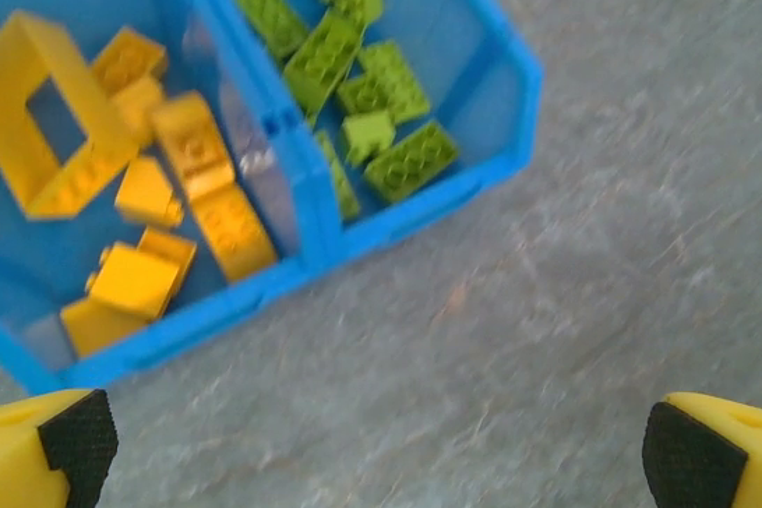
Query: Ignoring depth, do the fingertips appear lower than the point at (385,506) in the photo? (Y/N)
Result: N.
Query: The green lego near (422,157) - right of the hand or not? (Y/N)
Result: Y
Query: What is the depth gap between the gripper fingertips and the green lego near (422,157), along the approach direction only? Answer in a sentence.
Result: The green lego near (422,157) lies ahead of the gripper tips, along the gripper axis, by 28.9 centimetres.
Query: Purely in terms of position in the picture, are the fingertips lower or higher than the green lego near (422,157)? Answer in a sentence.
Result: In the picture, the fingertips appear lower than the green lego near (422,157).
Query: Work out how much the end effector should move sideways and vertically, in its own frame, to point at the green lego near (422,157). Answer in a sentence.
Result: The sideways and vertical offset from the gripper's axis to the green lego near (422,157) is 2.8 centimetres right and 5.8 centimetres down.
